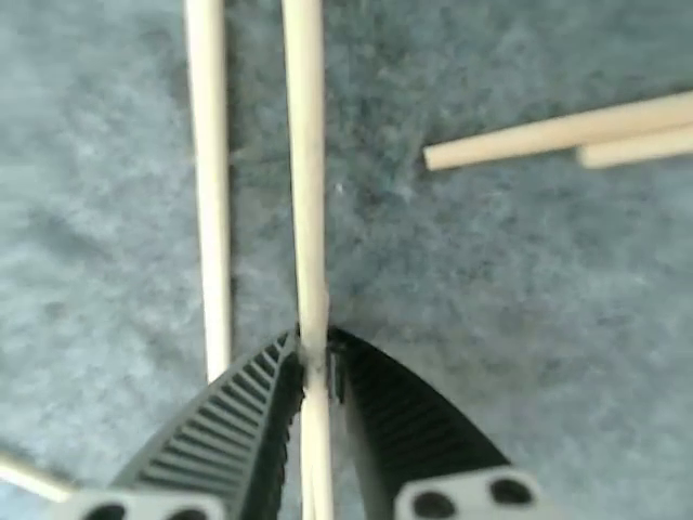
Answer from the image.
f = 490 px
**Question:** Please tell me the depth of pixel column 447, row 181 as seen from the camera. Round it. Write numbers in words.
**Answer:** Eleven centimetres.

**Question:** I want to know how far the chopstick @ column 306, row 195 is from the camera. Round it. Write numbers in words.
**Answer:** Ten centimetres.

**Question:** depth from camera for pixel column 492, row 291
Round it. Write numbers in words.
**Answer:** Twelve centimetres.

**Question:** Work out how far pixel column 591, row 164 is from the camera's viewpoint. Round it. Write numbers in words.
**Answer:** Ten centimetres.

**Question:** Say the depth of pixel column 572, row 341. Round it. Write numbers in words.
**Answer:** Thirteen centimetres.

